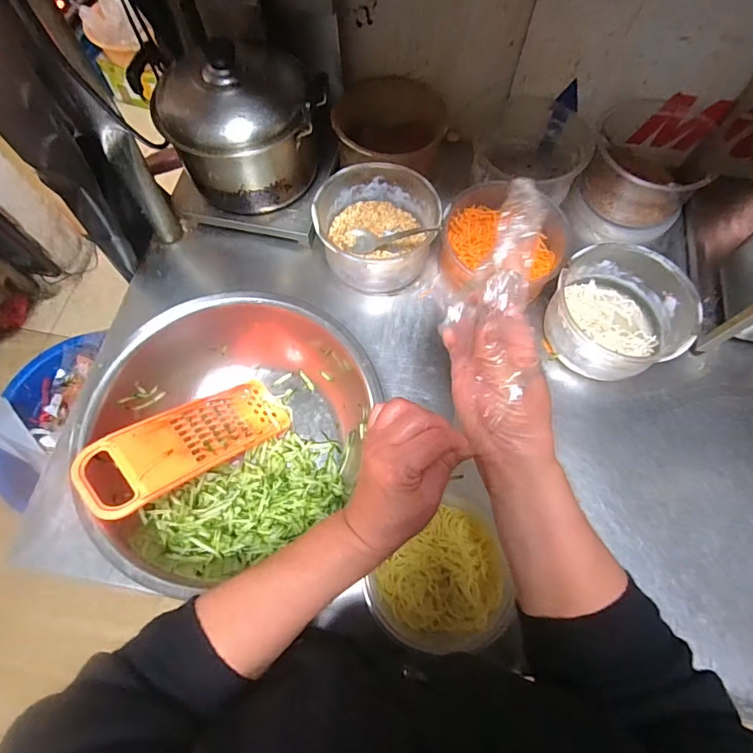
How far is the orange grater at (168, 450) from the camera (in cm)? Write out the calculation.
Endpoints: (79, 497), (270, 393)
True span ≈ 25.9 cm
Span in the image = sqrt((270 - 79)^2 + (497 - 393)^2) = 217 px
Focal length ≈ 450 px
Distance from the camera = focal length * true span / span in the image = 450 * 25.9 / 217 = 53.7 cm
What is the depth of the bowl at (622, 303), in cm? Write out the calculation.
Endpoints: (544, 313), (702, 313)
True span ≈ 21.9 cm
Span in the image = 702 - 544 = 158 px
Distance from the camera = focal length * true span / span in the image = 450 * 21.9 / 158 = 62.4 cm
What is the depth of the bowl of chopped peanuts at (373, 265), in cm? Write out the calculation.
Endpoints: (376, 162), (376, 294)
True span ≈ 19.5 cm
Span in the image = 294 - 162 = 132 px
Distance from the camera = focal length * true span / span in the image = 450 * 19.5 / 132 = 66.5 cm
